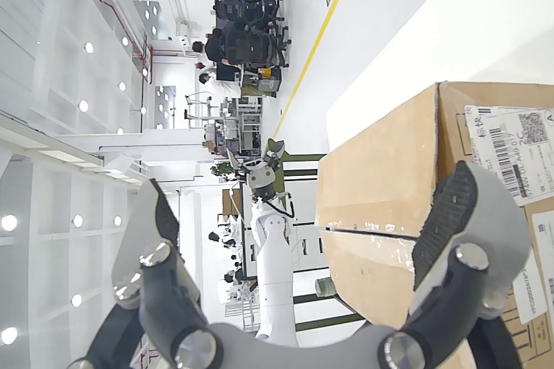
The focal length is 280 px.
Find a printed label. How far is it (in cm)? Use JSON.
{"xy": [531, 147], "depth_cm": 22.1}
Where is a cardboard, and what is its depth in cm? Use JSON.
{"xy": [378, 183], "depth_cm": 29.8}
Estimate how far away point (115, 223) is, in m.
6.308
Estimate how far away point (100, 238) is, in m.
5.771
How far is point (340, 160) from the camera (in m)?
0.404
